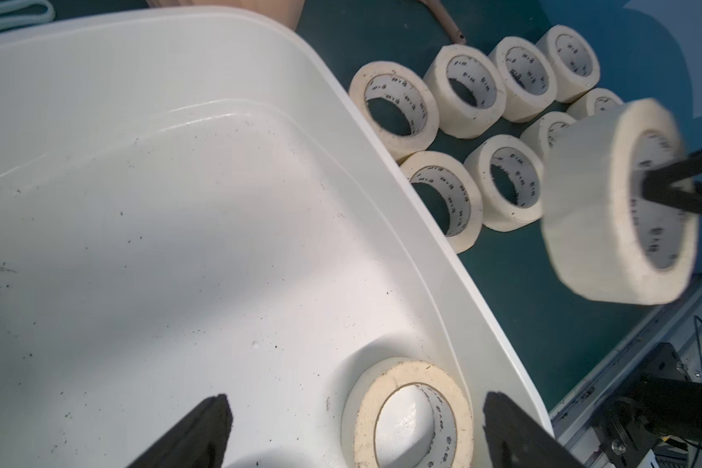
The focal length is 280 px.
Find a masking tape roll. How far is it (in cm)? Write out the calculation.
Position in the image: (433, 168)
Opposite edges: (422, 151), (477, 236)
Apparent size = √((477 − 422)² + (236 − 151)²) = 101 px
Physical size ≈ 10.8 cm
Depth = focal length × physical size / apparent size = 280 × 10.8 / 101 = 29.9 cm
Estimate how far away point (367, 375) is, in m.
0.252
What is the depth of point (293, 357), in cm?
24.8
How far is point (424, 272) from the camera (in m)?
0.256
